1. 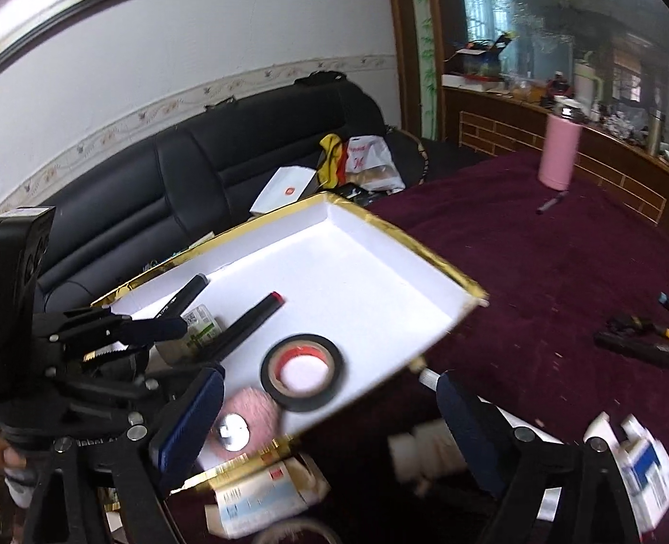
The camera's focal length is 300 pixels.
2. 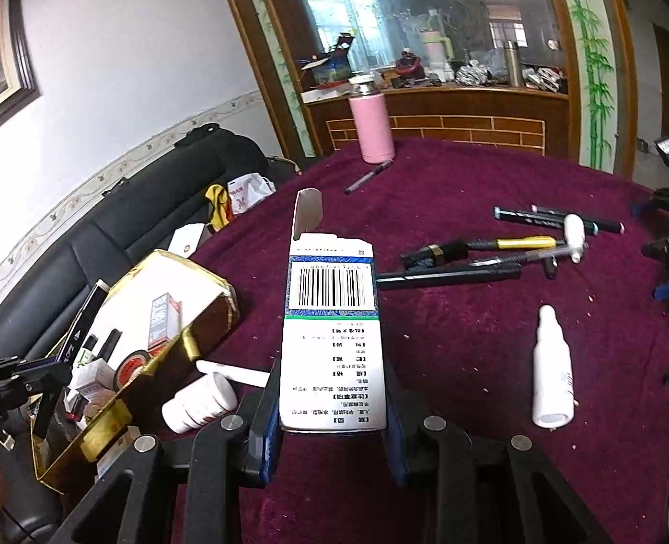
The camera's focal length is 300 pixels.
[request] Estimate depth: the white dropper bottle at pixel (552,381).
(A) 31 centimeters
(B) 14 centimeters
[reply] B
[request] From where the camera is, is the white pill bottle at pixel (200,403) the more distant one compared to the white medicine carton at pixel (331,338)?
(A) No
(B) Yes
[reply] B
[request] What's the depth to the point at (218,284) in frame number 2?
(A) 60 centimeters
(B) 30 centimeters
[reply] B
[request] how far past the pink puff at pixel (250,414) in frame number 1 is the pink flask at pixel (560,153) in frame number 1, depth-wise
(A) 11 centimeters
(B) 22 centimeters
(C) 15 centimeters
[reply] B
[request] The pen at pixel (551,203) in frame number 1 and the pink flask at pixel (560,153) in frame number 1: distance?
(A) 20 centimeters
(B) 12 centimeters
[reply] B
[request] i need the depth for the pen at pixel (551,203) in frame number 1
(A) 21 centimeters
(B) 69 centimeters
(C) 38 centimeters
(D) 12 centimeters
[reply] C
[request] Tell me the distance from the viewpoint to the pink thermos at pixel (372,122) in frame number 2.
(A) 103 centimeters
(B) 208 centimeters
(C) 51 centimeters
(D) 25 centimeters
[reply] C
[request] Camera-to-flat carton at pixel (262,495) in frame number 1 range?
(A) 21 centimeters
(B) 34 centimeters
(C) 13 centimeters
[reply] C
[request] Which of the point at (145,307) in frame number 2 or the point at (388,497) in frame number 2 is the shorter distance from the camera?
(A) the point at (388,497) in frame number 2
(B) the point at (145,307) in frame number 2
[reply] A
